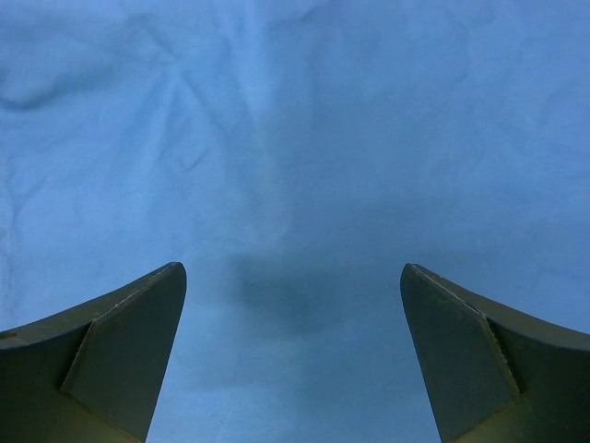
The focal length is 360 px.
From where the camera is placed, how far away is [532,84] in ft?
0.828

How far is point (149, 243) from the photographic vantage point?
0.256m

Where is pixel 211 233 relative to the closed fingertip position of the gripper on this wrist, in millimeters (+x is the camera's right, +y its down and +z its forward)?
(-54, -10, 106)

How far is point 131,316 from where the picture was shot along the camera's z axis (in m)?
0.102

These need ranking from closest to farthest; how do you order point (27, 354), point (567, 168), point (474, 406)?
point (27, 354)
point (474, 406)
point (567, 168)

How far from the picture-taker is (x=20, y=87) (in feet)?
0.846

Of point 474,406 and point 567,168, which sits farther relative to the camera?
point 567,168

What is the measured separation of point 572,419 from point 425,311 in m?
0.060

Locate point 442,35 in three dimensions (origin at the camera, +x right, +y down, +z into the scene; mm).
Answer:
(106, -130, 254)

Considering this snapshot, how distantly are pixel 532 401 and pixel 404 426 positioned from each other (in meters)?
0.219

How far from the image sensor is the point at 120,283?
0.255 metres

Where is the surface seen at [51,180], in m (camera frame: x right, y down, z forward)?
(-0.173, -0.028, 0.257)

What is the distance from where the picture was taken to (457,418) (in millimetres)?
96

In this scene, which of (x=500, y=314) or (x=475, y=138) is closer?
(x=500, y=314)

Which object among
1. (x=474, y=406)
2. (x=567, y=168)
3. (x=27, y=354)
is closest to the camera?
(x=27, y=354)

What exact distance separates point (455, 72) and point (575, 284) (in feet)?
0.561

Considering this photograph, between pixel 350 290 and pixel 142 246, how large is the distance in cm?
15.0

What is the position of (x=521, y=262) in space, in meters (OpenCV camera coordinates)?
(0.160, 0.030, 0.252)

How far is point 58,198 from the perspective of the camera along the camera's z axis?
257 mm

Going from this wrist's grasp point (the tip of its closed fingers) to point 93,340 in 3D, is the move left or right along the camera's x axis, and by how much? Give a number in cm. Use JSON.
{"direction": "left", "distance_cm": 4.3}

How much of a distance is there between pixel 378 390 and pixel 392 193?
13.8cm

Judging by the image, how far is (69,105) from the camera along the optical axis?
0.845ft

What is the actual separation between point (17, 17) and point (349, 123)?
0.250 meters

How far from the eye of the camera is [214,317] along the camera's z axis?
0.254 metres

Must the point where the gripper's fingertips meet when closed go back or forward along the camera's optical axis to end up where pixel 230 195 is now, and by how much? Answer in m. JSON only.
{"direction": "forward", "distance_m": 0.106}

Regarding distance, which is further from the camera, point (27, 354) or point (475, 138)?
point (475, 138)

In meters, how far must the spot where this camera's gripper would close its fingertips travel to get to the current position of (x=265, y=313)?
0.116
